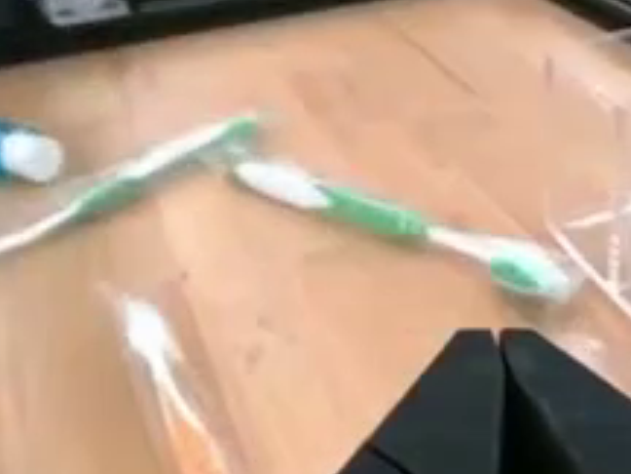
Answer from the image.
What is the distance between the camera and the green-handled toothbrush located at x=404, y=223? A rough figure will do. 16 inches
